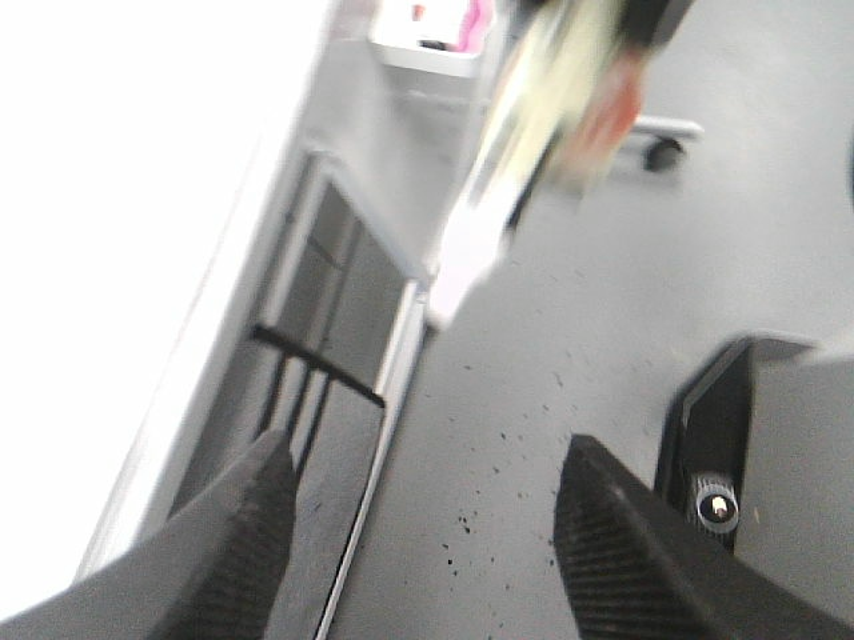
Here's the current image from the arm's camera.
**How far laterally do the gripper fingers have to travel to be aligned with the marker at (534,148) in centimetres?**
right by 2.1 cm

**Lateral offset, tool tip to the whiteboard at (107,200) in centimetres?**
left by 13.8 cm

**How much does the wrist need to advance for the fingertips to be even with the marker at (534,148) in centimetres?**
around 2.9 cm

**In the wrist-mounted camera's frame, is an up or a down shift needed to point at the marker at (534,148)?**
up

**How far ahead, along the approach direction, is the whiteboard at (107,200) from the gripper fingers in centimetres?**
around 19.3 cm

